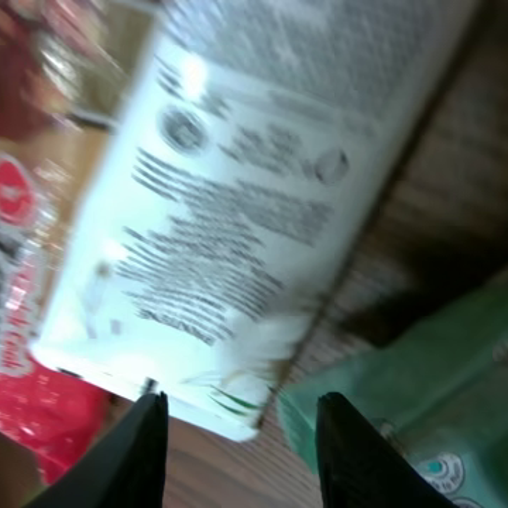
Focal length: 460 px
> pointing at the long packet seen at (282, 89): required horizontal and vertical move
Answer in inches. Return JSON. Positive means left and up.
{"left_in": -0.3, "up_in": 2.5}
